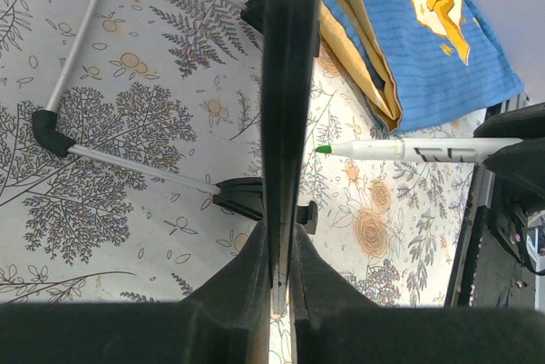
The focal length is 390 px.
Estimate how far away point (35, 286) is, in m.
0.173
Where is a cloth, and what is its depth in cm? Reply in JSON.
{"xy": [445, 41], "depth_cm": 55.3}
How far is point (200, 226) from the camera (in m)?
0.232
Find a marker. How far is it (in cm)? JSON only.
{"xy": [409, 150], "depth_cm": 15.7}
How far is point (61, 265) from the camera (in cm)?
18.1
